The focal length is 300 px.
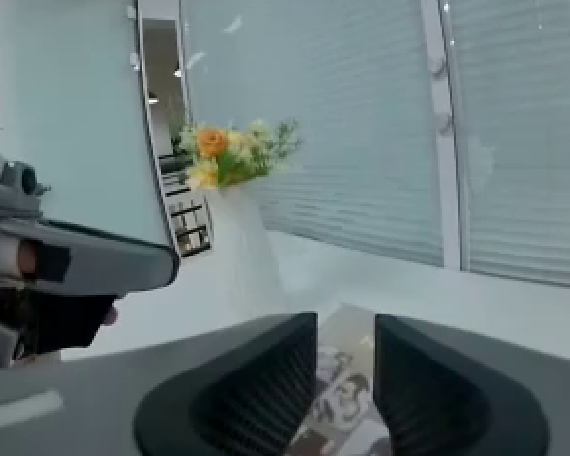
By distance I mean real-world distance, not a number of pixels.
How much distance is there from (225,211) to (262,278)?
108 millimetres

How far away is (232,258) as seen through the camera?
42.2 cm

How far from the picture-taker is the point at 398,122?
515mm

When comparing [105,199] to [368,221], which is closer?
[368,221]

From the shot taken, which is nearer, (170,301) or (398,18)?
(398,18)

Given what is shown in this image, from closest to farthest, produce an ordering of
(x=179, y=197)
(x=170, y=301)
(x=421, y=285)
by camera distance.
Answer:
1. (x=421, y=285)
2. (x=170, y=301)
3. (x=179, y=197)

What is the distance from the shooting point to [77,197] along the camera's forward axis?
1.84 m

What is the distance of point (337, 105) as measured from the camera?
616 millimetres

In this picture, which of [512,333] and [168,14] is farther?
[168,14]

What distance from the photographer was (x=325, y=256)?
0.69 m

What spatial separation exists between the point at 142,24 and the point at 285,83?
6.037ft

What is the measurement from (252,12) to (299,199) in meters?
0.57

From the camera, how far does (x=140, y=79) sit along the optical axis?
1914 millimetres

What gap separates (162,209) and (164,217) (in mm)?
61

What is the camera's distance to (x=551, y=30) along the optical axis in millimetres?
257

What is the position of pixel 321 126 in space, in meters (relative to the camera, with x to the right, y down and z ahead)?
(0.083, -0.240, 0.675)

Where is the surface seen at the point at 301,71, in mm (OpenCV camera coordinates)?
(31, -381, 664)

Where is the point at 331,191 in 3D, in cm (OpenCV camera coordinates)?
(11.2, -8.8, 71.8)

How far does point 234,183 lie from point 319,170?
37.8 centimetres

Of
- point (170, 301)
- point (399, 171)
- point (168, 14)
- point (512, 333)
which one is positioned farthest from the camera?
point (168, 14)

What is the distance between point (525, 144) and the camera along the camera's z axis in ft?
1.16

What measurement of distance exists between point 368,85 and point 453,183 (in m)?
0.26

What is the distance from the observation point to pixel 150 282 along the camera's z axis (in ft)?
0.53
